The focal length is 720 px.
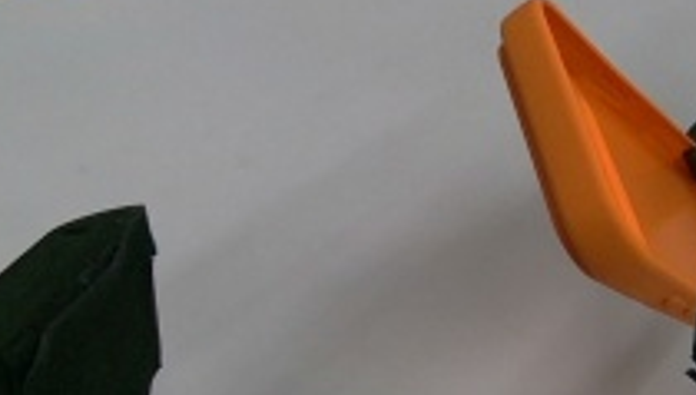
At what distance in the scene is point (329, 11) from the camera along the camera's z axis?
388 millimetres

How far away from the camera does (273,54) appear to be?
0.360m

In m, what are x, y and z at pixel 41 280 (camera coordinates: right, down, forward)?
(-0.034, 0.009, 0.081)

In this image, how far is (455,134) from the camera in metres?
0.352

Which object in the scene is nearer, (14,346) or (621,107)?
(14,346)

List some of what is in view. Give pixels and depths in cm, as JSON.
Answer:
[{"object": "case", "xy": [608, 164], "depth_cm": 15.0}]

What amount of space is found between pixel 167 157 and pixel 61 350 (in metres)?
0.241

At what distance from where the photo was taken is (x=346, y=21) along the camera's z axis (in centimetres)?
38.6

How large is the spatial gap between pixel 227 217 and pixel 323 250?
0.041 meters

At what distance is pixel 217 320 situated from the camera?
0.267 meters

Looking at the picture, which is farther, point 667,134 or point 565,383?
point 565,383

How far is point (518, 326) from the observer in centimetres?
29.2

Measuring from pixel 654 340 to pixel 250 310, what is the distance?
6.81 inches

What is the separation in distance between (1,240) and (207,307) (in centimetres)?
7.9

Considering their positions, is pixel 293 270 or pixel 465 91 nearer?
pixel 293 270

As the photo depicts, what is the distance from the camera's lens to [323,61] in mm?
364

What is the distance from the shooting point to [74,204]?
0.941 ft

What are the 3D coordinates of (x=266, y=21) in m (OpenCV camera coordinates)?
(-0.040, -0.088, 0.373)
